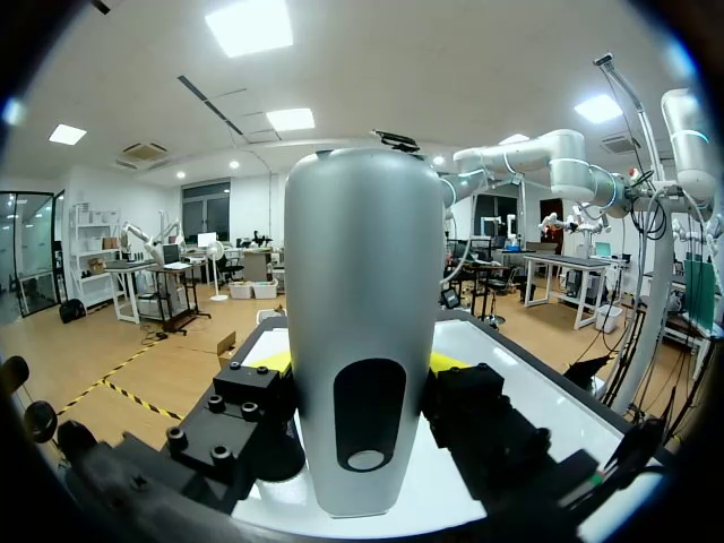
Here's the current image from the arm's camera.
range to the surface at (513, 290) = 377 centimeters
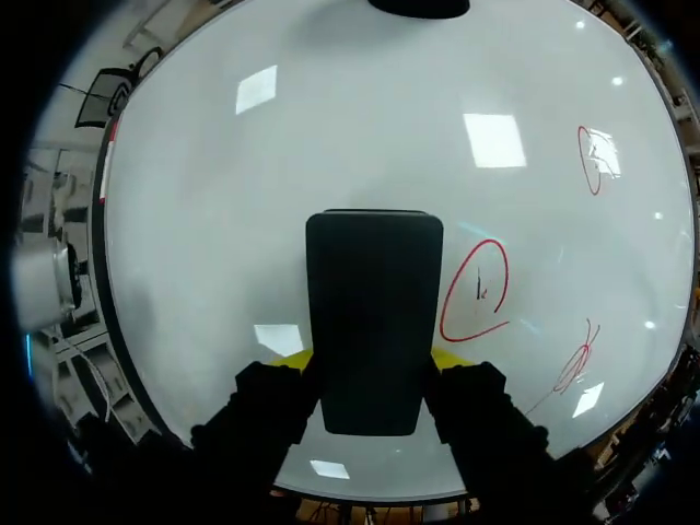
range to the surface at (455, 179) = 10 centimeters
